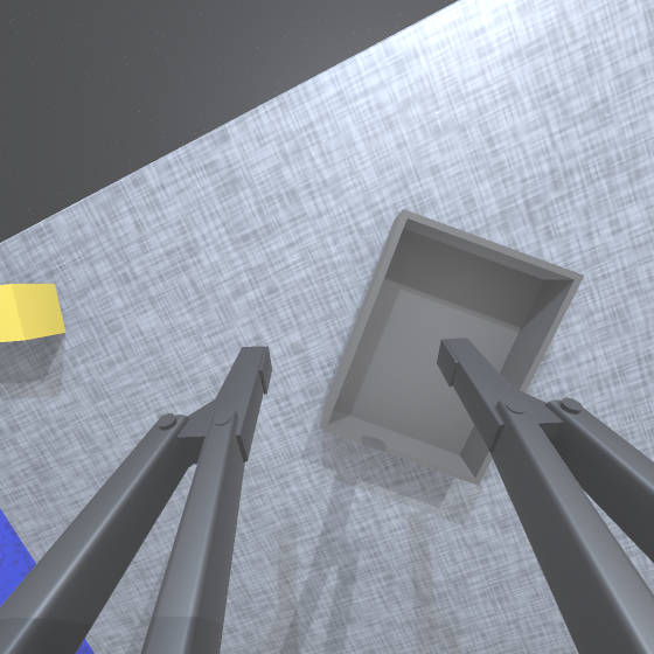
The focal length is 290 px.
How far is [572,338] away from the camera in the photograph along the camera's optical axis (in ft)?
0.59

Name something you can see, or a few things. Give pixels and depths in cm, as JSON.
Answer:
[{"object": "tray", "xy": [411, 326], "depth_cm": 18.1}, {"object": "block", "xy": [29, 312], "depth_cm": 17.4}]

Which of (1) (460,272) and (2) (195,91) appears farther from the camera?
(2) (195,91)

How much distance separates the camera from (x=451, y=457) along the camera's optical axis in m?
0.19

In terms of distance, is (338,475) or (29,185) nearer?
(338,475)

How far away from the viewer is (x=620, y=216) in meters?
0.17

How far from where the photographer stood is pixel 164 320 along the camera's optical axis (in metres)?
0.19

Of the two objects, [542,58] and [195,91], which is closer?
[542,58]

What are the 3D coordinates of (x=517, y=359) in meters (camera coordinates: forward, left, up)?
(0.171, -0.111, -0.019)

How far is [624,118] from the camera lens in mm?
161

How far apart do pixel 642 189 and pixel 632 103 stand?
0.05 metres

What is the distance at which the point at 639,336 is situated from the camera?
17.8 centimetres

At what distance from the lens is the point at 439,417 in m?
0.19

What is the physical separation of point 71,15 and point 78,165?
482 mm

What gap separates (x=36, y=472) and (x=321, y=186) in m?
0.28

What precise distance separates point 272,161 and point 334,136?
0.127 ft

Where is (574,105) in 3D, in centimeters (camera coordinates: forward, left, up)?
(16.1, -13.5, 12.1)

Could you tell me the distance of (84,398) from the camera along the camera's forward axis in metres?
0.20
